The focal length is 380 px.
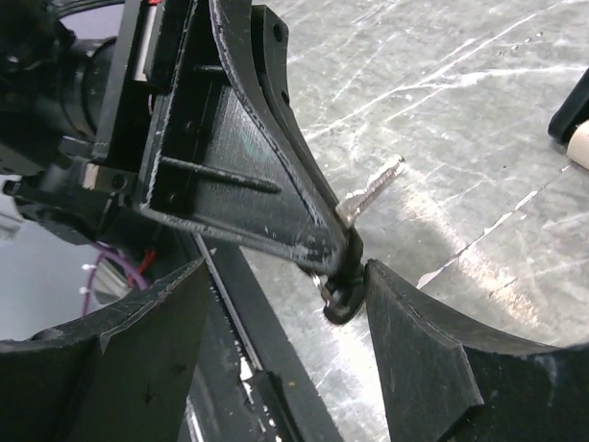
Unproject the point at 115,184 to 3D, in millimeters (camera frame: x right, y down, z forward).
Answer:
(-69, -14, 147)

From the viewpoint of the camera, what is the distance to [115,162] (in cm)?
15.0

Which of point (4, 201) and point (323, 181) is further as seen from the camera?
point (4, 201)

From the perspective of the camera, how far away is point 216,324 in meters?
0.350

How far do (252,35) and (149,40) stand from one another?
4.3cm

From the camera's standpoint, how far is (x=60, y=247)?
55.2 cm

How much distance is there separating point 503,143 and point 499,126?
0.017m

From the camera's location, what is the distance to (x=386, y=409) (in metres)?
0.115

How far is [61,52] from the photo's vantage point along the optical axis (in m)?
0.177

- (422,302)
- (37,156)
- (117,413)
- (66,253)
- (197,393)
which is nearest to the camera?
(117,413)

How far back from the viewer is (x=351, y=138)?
1.193ft

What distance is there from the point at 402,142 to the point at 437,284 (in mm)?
132

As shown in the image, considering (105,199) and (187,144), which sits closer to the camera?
(187,144)

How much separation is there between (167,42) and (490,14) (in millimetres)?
328

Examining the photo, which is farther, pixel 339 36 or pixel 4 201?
pixel 4 201

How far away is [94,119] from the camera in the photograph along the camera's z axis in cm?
17.5

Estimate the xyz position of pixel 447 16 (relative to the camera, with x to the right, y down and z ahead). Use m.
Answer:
(0.151, -0.201, 0.367)

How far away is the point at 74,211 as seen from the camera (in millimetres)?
328

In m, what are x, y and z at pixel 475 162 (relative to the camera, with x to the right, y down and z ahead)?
(0.141, -0.045, 0.291)

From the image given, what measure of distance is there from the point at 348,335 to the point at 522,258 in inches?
5.20

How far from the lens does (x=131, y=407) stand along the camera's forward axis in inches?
3.26

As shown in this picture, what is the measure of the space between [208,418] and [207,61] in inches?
11.06

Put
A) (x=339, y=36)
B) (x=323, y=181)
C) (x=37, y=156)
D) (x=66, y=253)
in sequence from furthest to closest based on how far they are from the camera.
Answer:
(x=66, y=253) → (x=339, y=36) → (x=37, y=156) → (x=323, y=181)
